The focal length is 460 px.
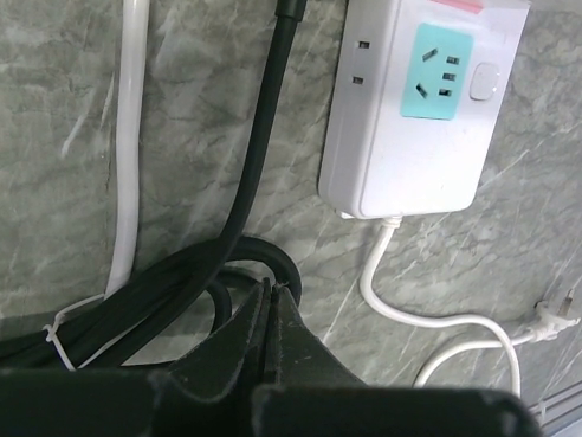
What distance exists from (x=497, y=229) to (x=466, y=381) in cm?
14.1

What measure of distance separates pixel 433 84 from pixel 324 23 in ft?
0.162

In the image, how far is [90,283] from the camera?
17.0cm

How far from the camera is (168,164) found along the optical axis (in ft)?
0.560

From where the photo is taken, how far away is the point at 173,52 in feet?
0.518

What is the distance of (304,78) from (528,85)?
157 millimetres

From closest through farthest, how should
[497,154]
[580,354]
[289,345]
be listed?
[289,345]
[497,154]
[580,354]

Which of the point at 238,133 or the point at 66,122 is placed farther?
the point at 238,133

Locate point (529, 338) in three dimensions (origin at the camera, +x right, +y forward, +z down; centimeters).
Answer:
(19.1, 36.3, 9.6)

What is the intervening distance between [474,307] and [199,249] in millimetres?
235

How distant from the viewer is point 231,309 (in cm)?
19.2

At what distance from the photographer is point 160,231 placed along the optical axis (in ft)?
0.584

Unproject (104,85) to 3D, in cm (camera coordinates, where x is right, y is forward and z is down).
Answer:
(-6.0, 15.0, -4.2)

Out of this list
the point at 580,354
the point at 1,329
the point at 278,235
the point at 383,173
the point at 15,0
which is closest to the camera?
the point at 15,0

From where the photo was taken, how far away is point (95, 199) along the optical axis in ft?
0.527

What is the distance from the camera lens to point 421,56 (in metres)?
0.177

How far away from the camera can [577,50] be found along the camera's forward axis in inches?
11.22

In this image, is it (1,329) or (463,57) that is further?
(463,57)

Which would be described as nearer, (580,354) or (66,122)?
(66,122)

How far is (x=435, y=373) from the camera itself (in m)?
0.338

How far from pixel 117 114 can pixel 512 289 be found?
318 mm

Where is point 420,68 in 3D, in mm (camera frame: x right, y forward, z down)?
(50, 179, -57)

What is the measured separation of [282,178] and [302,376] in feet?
0.428
